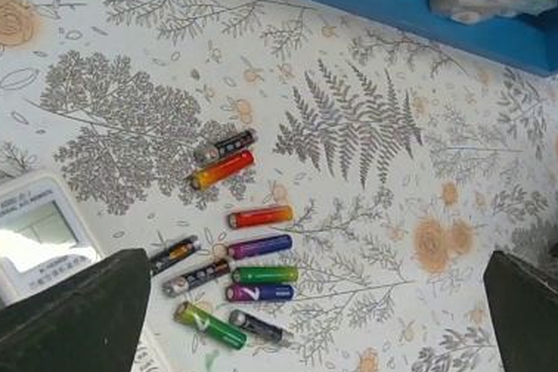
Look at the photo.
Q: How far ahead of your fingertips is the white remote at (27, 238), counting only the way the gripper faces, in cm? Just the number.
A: 6.6
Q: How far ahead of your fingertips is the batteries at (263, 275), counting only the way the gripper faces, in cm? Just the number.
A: 10.4
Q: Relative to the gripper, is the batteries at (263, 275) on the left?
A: yes
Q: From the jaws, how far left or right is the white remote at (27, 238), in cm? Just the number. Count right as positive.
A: -13.0
